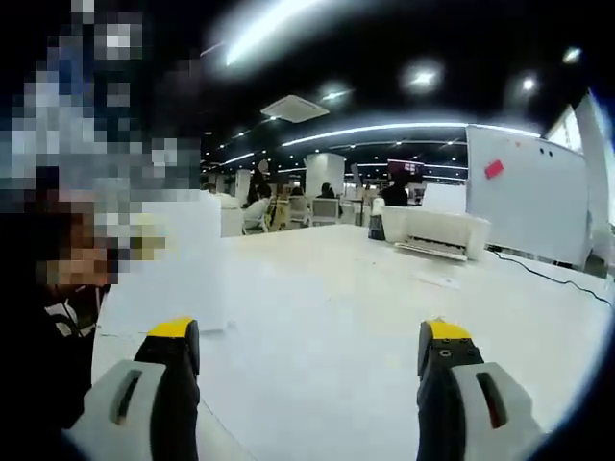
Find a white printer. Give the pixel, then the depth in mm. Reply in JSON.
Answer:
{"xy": [432, 232], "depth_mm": 633}

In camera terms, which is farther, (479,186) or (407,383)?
(479,186)

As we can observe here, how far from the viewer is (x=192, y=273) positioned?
0.200m

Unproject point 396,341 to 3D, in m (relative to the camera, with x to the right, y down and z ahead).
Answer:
(0.108, 0.134, 0.206)

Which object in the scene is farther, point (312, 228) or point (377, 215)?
point (312, 228)

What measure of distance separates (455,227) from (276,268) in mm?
583

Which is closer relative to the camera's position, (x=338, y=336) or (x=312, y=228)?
(x=338, y=336)

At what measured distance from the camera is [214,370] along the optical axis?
5.87 inches

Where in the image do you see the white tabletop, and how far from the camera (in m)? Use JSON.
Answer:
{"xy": [327, 288], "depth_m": 0.361}

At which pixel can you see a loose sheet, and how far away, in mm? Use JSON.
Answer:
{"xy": [163, 288], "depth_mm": 182}

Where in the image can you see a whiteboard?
[524,193]

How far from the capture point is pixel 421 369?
7.1 centimetres

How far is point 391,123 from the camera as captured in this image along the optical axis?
346.1cm

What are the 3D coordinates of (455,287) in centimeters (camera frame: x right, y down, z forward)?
(31.5, 11.8, 34.1)

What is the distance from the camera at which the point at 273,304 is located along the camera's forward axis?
29.4 centimetres

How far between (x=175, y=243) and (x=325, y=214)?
3.003m

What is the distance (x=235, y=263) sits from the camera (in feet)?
1.522

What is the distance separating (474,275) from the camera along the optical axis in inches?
15.71

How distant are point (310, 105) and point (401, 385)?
3512 millimetres

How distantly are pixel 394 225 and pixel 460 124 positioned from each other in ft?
12.570

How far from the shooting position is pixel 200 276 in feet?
0.671
